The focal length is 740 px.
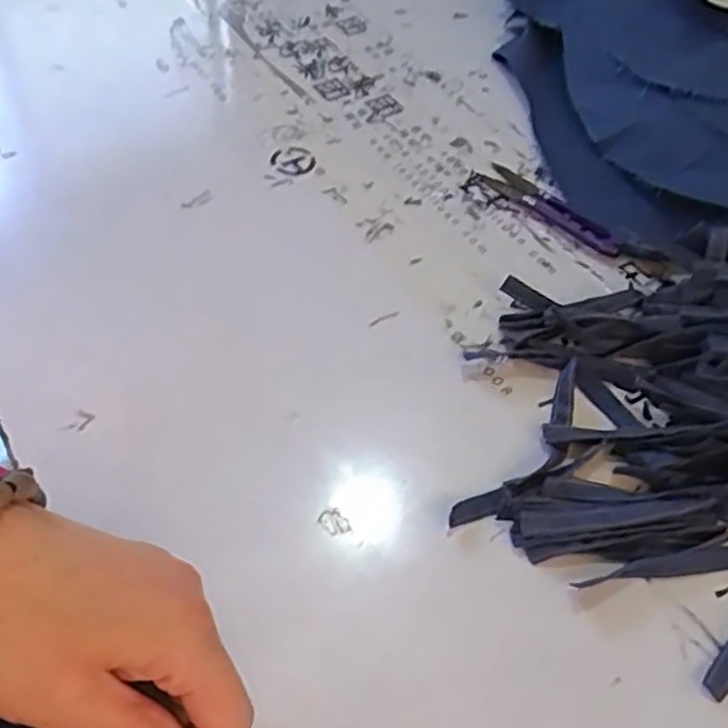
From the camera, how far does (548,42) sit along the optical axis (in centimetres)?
58.1

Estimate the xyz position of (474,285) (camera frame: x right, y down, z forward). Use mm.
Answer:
(62, -42, 426)

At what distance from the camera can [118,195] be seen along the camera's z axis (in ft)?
1.54

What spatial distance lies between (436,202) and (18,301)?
25.0 cm

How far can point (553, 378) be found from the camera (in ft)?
1.26

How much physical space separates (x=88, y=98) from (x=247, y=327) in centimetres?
23.1

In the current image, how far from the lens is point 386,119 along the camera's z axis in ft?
1.73

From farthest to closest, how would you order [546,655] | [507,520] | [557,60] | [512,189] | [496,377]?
[557,60]
[512,189]
[496,377]
[507,520]
[546,655]

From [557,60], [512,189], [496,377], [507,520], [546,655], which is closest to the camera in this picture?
[546,655]

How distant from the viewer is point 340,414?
1.217 ft

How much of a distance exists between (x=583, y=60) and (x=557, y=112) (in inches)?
1.85

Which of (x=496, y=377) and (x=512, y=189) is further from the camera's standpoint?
(x=512, y=189)

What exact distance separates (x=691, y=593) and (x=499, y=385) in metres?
0.13

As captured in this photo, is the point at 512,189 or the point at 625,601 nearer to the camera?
the point at 625,601

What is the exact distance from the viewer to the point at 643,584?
310mm

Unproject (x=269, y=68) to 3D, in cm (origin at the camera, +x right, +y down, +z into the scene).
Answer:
(-6.8, -20.9, 56.1)

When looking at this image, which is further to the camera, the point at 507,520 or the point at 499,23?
the point at 499,23

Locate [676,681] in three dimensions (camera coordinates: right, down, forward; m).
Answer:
(0.125, 0.128, 0.285)

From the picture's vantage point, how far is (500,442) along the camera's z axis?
0.35 m

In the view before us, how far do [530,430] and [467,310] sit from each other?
8.4 centimetres

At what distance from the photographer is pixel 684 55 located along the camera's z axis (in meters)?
0.50

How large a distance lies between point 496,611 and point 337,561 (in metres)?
0.07

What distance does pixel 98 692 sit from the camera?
21.5 cm
